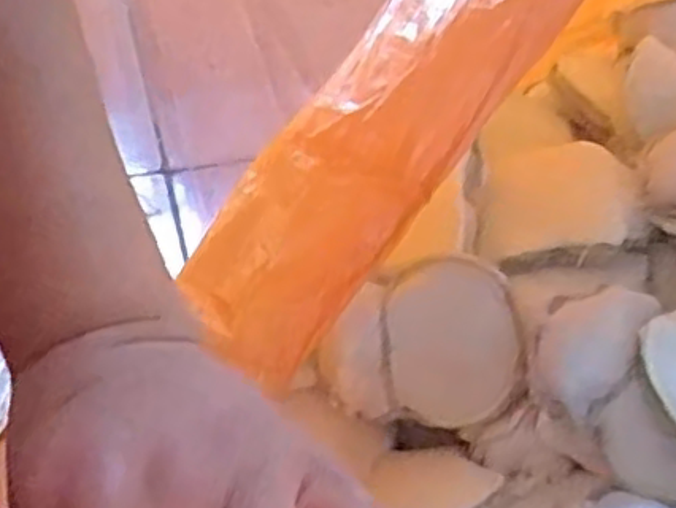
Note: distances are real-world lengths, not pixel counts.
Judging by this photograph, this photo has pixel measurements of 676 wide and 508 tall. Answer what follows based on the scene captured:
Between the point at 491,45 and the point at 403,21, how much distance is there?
0.06m

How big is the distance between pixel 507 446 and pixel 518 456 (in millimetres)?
11

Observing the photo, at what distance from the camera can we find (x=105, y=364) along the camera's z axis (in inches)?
10.14

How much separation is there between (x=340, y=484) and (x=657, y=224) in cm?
59.1

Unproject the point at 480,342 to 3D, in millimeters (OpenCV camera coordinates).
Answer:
(110, 70, 737)

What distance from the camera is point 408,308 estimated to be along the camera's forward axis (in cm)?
76.1

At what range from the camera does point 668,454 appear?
680mm

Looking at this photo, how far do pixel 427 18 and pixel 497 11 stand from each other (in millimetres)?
45

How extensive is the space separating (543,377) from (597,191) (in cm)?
20.9

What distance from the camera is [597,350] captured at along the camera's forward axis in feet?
2.31

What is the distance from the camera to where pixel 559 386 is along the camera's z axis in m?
0.70

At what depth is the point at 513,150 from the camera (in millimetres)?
880

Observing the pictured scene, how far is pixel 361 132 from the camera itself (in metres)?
0.61

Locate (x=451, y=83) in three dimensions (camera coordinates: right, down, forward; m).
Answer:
(0.073, -0.113, 0.616)

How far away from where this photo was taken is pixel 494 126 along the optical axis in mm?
912

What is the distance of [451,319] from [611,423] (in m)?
0.14

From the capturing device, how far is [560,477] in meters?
0.74

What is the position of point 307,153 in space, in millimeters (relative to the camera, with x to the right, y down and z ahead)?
(-22, -67, 606)
